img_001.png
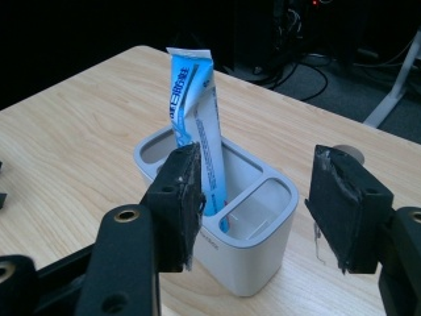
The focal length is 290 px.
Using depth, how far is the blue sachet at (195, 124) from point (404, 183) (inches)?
11.5
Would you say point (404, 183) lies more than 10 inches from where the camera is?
yep
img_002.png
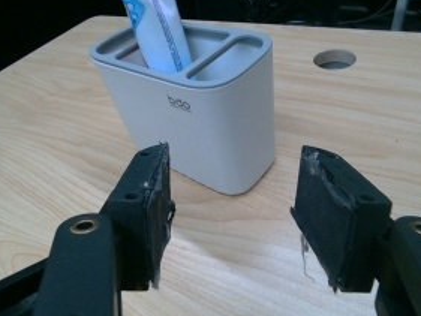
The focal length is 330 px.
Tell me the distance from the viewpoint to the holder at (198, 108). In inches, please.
8.4
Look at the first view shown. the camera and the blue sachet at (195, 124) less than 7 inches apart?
nope
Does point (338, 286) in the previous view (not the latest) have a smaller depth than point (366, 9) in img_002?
yep
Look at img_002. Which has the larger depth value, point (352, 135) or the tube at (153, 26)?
point (352, 135)
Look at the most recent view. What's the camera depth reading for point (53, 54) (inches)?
23.6
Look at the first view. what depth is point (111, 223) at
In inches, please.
2.7
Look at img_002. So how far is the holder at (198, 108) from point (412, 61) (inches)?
11.5
